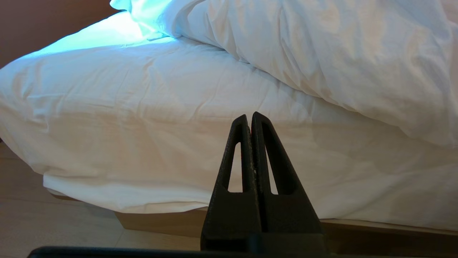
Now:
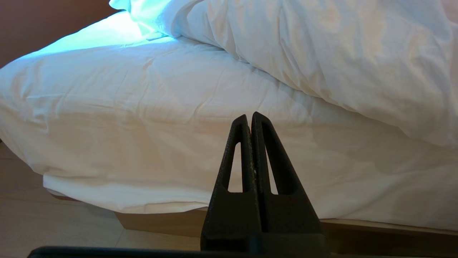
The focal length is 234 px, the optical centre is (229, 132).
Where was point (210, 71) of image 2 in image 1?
[211, 71]
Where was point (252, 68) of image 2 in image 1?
[253, 69]
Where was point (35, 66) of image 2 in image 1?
[36, 66]
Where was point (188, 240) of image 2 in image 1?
[188, 241]
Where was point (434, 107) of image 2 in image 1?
[434, 107]
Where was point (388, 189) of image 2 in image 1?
[387, 189]
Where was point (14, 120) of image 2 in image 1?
[15, 120]
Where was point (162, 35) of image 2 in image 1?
[163, 35]
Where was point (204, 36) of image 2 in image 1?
[204, 36]
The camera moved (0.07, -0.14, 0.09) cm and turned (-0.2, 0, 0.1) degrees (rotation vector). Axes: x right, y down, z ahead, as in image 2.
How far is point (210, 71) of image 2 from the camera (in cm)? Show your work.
In image 1: (211, 71)
Lens distortion: small
Without the rotation = (211, 71) rotated by (0.2, 0, -0.1) degrees = (211, 70)
Disparity in x = 211 − 210 = 1 px, too small to triangulate
Depth ≈ 43.3 cm
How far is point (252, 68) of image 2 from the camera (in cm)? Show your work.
In image 1: (253, 69)
Lens distortion: small
Without the rotation = (253, 69) rotated by (0.2, 0, -0.1) degrees = (253, 68)
Disparity in x = 253 − 252 = 1 px, too small to triangulate
Depth ≈ 42.5 cm
